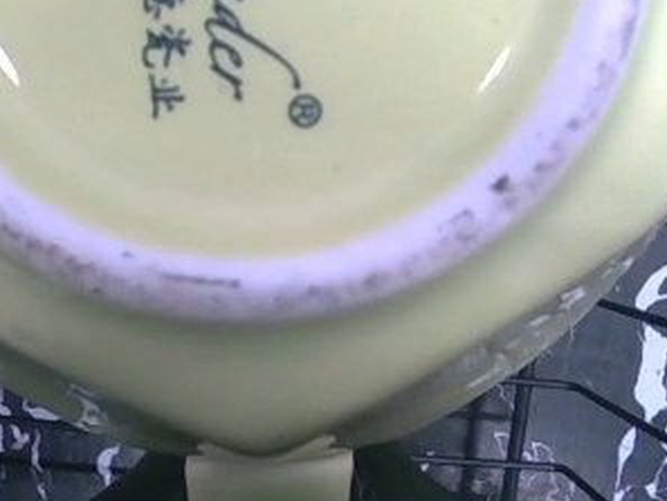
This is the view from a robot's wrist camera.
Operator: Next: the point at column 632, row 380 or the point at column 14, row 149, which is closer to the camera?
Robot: the point at column 14, row 149
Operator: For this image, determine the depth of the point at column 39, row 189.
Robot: roughly 8.1 cm
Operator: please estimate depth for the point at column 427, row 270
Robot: roughly 8.4 cm
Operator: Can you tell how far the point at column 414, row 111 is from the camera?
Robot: roughly 8.5 cm
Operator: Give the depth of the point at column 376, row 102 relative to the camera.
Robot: roughly 8.5 cm
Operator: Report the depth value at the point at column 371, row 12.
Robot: roughly 8.5 cm
